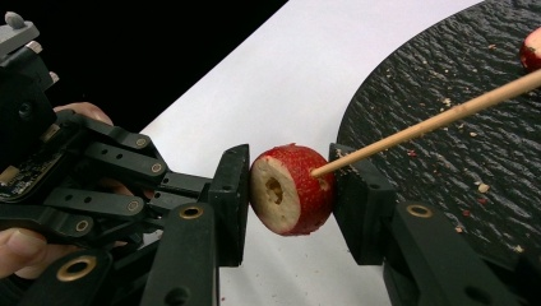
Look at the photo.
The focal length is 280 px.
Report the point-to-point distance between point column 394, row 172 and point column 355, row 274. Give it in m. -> 0.06 m
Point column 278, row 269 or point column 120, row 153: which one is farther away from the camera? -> point column 278, row 269
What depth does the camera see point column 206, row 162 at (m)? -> 0.30 m
